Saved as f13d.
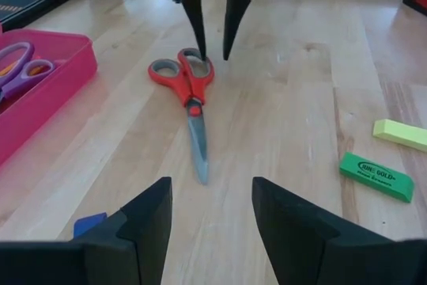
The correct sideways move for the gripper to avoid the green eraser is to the left.
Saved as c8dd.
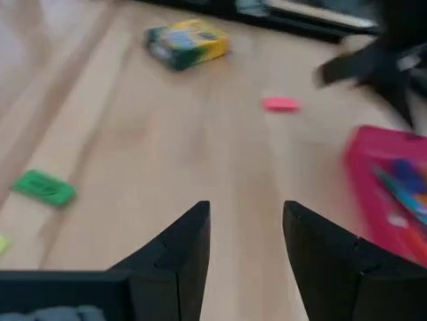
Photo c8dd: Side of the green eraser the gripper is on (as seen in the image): right
